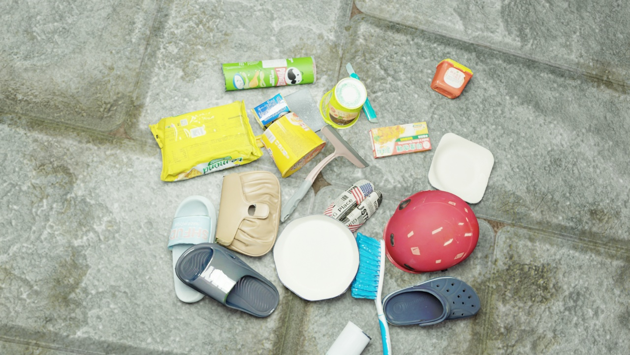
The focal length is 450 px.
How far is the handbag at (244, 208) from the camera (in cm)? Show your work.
Opposite edges: (248, 171), (248, 255)
True span parallel to the image plane ≈ 19.9 cm
Span in the image = 255 - 171 = 84 px
Distance = focal length * true span / span in the image = 450 * 19.9 / 84 = 106.6 cm
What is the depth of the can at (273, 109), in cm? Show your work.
Opposite edges: (256, 120), (286, 103)
True span parallel to the image plane ≈ 8.5 cm
Span in the image = sqrt((286 - 256)^2 + (120 - 103)^2) = 34 px
Distance = focal length * true span / span in the image = 450 * 8.5 / 34 = 112.5 cm
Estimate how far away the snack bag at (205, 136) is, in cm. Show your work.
Opposite edges: (160, 175), (262, 151)
True span parallel to the image plane ≈ 25.2 cm
Span in the image = sqrt((262 - 160)^2 + (175 - 151)^2) = 105 px
Distance = focal length * true span / span in the image = 450 * 25.2 / 105 = 108.0 cm
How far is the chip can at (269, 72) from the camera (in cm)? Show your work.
Opposite edges: (224, 78), (316, 69)
True span parallel to the image plane ≈ 23.6 cm
Span in the image = sqrt((316 - 224)^2 + (78 - 69)^2) = 92 px
Distance = focal length * true span / span in the image = 450 * 23.6 / 92 = 115.4 cm
